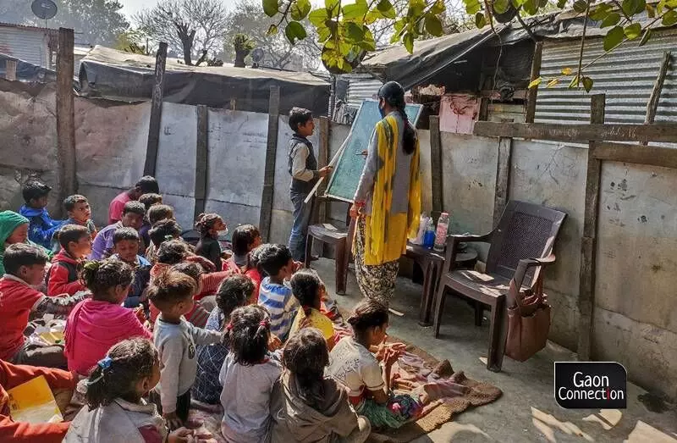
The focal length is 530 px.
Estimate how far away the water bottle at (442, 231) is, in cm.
504.3
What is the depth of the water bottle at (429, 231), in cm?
509.0
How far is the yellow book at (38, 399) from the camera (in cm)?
291.2
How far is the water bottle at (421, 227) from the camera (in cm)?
521.1
